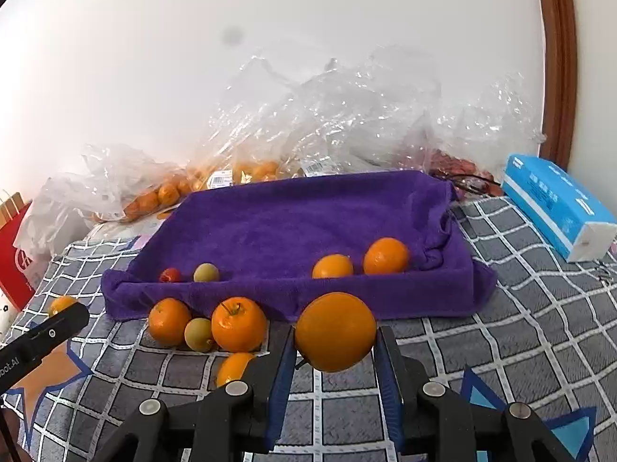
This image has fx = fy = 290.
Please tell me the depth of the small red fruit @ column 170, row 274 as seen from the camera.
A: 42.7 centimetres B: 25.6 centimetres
B

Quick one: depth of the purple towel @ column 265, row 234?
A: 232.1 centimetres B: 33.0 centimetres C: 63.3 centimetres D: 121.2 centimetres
B

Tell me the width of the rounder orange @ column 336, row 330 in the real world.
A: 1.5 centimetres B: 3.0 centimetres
B

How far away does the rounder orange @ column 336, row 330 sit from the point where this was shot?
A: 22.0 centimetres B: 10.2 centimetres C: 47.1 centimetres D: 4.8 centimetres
B

